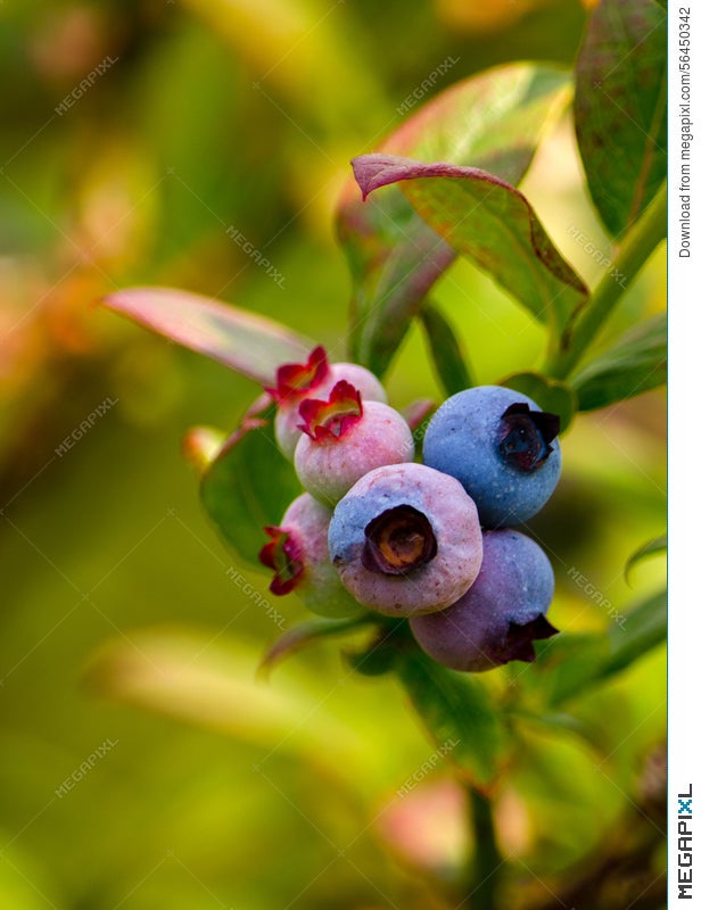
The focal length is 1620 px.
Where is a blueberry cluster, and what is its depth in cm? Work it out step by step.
Location: (415, 511)
Edge pixels: (272, 388), (554, 629)
Span in the image = sqrt((554 - 272)**2 + (629 - 388)**2) = 371 px
True span ~ 3.3 cm
Distance = focal length * true span / span in the image = 1620 * 3.3 / 371 = 14.4 cm
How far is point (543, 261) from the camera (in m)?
0.157
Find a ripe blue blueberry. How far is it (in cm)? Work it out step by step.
Location: (405, 540)
Edge pixels: (343, 498), (470, 584)
Span in the image = sqrt((470 - 343)**2 + (584 - 498)**2) = 153 px
True span ~ 1.3 cm
Distance = focal length * true span / span in the image = 1620 * 1.3 / 153 = 13.8 cm
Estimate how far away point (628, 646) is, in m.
0.171
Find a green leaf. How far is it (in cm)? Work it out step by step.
Location: (398, 231)
Edge pixels: (351, 352), (524, 65)
Span in the image = sqrt((524 - 351)**2 + (352 - 65)**2) = 335 px
True span ~ 3.6 cm
Distance = focal length * true span / span in the image = 1620 * 3.6 / 335 = 17.4 cm
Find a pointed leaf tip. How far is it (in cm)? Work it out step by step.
Location: (213, 330)
Edge pixels: (110, 294), (304, 360)
Span in the image = sqrt((304 - 110)**2 + (360 - 294)**2) = 205 px
True span ~ 2.2 cm
Distance = focal length * true span / span in the image = 1620 * 2.2 / 205 = 17.4 cm
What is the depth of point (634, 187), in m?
0.163
